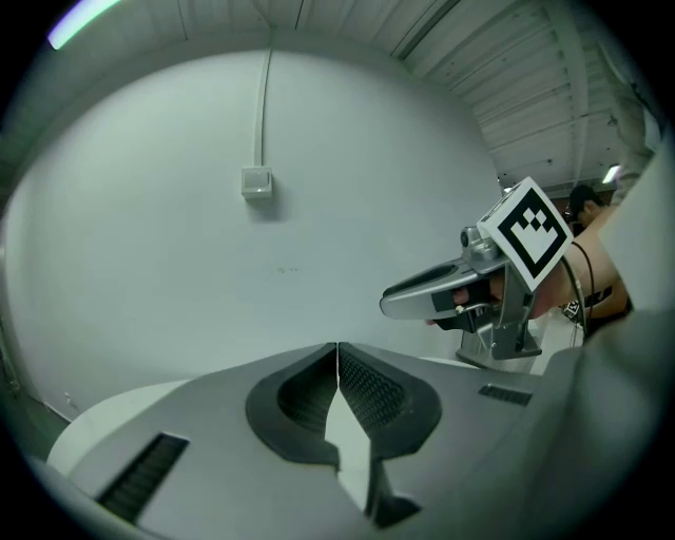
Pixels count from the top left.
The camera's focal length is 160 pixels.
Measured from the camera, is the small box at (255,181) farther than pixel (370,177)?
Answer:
no
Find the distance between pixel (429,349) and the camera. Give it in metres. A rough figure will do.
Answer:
0.71 metres
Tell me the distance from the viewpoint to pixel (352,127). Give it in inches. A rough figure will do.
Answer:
20 inches
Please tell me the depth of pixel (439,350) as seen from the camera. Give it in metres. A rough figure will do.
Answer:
0.74 metres
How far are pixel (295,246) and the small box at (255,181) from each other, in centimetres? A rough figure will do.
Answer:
22 centimetres
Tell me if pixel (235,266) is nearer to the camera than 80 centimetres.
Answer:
yes
